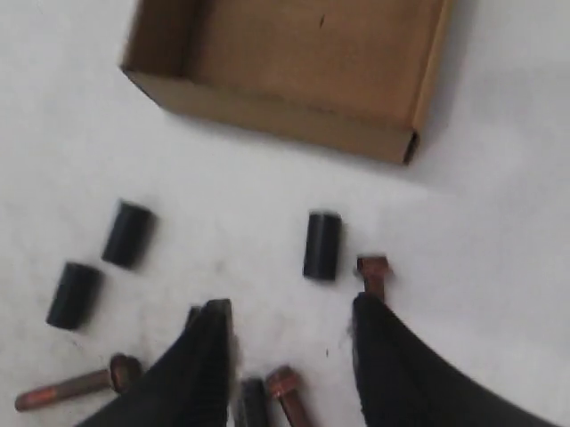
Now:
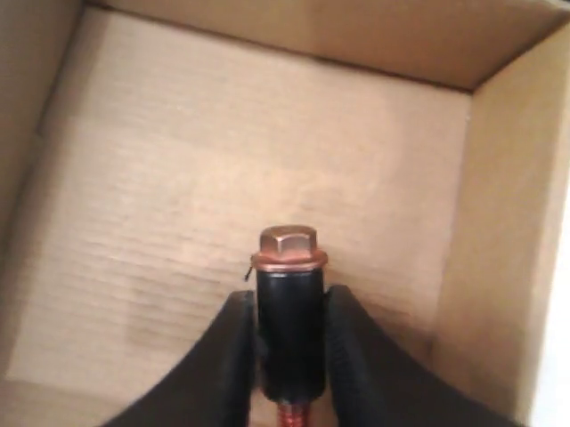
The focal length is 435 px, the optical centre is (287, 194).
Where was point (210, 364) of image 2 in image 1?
on the gripper
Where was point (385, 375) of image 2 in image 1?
on the gripper
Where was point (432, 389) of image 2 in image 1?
on the gripper
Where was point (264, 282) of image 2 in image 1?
moved
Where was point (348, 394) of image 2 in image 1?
on the gripper
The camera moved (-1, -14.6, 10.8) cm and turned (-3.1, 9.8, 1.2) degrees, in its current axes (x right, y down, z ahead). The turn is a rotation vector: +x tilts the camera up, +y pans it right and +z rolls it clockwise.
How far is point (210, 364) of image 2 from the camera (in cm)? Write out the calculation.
Same point in image 1: it moves with the camera, so can't triangulate
Depth ≈ 8.4 cm
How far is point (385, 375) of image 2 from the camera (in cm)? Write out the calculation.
Same point in image 1: it moves with the camera, so can't triangulate
Depth ≈ 7.8 cm
